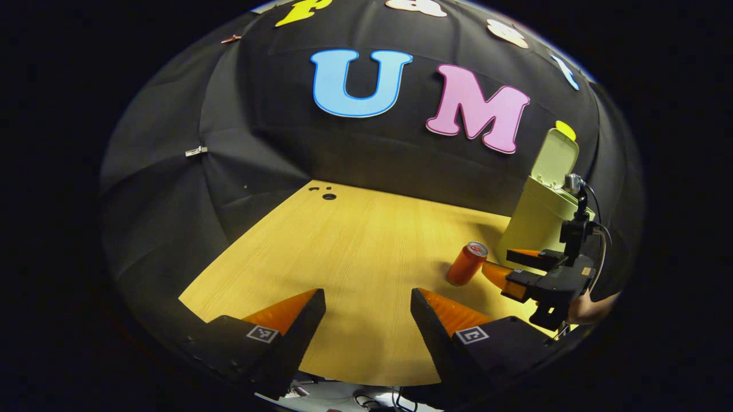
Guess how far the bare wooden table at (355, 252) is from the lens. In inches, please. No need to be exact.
Around 18 inches

